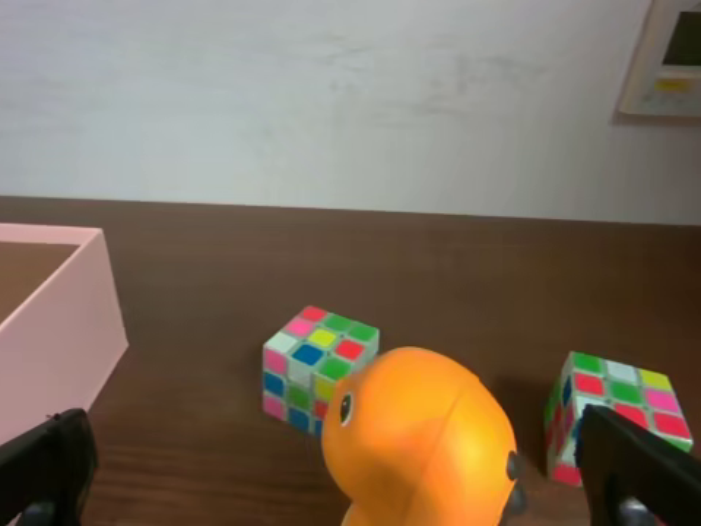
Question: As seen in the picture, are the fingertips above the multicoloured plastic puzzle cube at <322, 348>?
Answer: No

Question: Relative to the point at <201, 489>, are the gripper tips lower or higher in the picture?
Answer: Higher

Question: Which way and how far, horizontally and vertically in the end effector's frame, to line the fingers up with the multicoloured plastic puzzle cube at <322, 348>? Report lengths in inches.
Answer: Left: 0.1in, then down: 3.9in

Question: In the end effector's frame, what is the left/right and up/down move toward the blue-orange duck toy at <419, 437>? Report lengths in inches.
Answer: Right: 1.2in, then down: 1.5in

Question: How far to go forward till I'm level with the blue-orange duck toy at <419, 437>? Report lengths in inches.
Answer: 1.5in

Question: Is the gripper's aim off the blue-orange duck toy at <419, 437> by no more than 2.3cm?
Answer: No

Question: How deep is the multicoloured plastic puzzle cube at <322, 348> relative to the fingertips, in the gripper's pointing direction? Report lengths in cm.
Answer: 17.1cm

